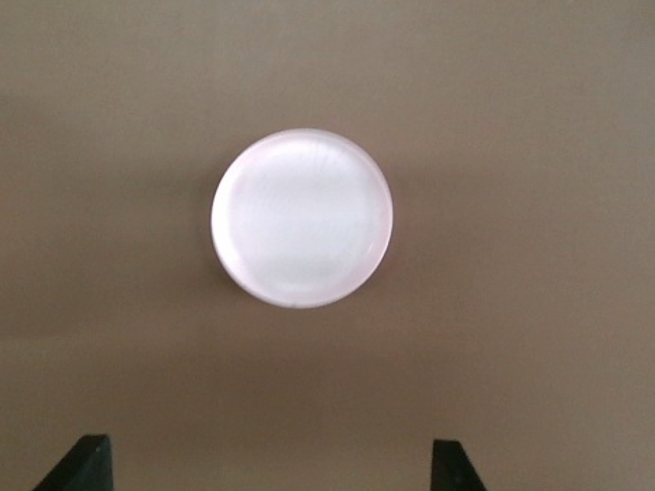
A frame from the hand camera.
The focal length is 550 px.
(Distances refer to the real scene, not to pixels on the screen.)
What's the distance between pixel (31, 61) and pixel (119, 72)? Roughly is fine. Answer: Pixel (119, 72) lies at a distance from pixel (31, 61) of about 8 cm.
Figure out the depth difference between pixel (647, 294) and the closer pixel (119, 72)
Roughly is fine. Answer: Behind pixel (119, 72), at a greater camera distance, sits pixel (647, 294), by 12 cm.
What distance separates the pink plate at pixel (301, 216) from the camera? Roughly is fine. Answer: As far as I can tell, the pink plate at pixel (301, 216) is 58 cm from the camera.
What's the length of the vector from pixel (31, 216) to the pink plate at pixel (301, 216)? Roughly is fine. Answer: Measured point to point, pixel (31, 216) and the pink plate at pixel (301, 216) are 28 cm apart.
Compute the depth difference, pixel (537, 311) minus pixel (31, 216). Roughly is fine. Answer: Subtracting the depth of pixel (31, 216) from that of pixel (537, 311) gives 8 cm.
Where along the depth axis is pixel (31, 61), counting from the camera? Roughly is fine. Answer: Pixel (31, 61) is at a depth of 51 cm.
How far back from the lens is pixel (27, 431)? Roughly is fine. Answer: The camera is separated from pixel (27, 431) by 62 cm.
